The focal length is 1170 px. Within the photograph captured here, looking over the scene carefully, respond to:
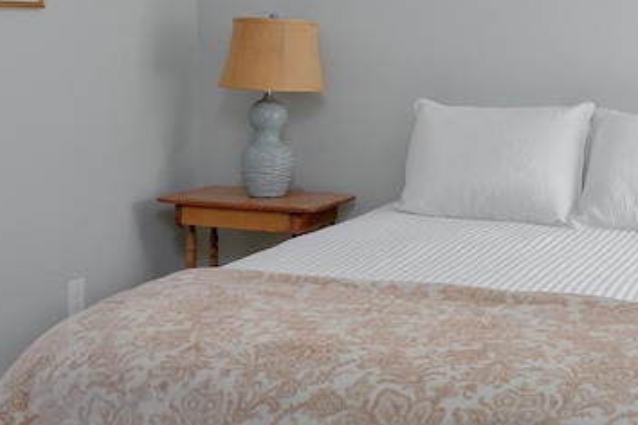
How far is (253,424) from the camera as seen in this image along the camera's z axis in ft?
6.03

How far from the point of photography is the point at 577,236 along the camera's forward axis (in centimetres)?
307

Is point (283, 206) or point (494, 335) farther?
point (283, 206)

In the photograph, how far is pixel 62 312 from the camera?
361 cm

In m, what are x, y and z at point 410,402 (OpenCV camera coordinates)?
(0.14, 0.29, 1.77)

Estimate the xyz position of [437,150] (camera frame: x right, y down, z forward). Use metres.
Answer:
(0.35, -0.18, 3.47)

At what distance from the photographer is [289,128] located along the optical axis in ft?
13.3

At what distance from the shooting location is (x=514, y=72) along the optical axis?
368 centimetres

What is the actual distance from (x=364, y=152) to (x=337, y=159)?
0.10m

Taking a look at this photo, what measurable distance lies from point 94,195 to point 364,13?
3.46 feet

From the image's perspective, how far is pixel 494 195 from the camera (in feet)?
10.9

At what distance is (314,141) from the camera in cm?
402

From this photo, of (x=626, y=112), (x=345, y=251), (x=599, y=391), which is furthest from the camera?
(x=626, y=112)

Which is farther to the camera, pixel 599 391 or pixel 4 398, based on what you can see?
pixel 4 398

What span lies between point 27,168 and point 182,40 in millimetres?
909

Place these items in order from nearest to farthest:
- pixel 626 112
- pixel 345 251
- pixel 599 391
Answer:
pixel 599 391, pixel 345 251, pixel 626 112

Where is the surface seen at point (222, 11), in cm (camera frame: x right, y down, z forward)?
(-33, -70, 409)

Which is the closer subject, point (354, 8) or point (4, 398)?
point (4, 398)

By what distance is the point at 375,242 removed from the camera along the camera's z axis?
297cm

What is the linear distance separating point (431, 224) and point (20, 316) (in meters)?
1.20

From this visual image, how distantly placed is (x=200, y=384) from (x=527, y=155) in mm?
1694

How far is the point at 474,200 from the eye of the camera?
3.37 metres

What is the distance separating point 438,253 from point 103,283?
1.38 metres
